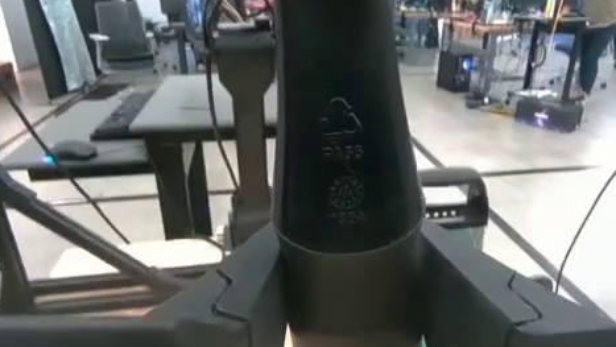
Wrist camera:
(1) Does the spot at pixel 296,164 sit beyond the 10 centimeters mark from the camera?
Solution: nope
(2) I need to know: is the spot at pixel 314,298 over 6.1 centimeters from the camera?
Solution: yep
(3) How much farther off is the spot at pixel 521,40 than the spot at pixel 78,301, in centimeters?
Solution: 441.8 centimeters
(4) what depth is the spot at pixel 566,289 at
Give it in centimeters.
Solution: 199.1 centimeters
(5) What depth would a depth sensor at the camera report for the spot at pixel 132,250, in centimeters?
Solution: 81.9 centimeters
(6) What's the camera's distance to the spot at pixel 557,152, in centimeters?
Solution: 355.1 centimeters
(7) How far off is the spot at pixel 521,40 from the spot at pixel 557,152, in centimeters?
Solution: 217.4 centimeters
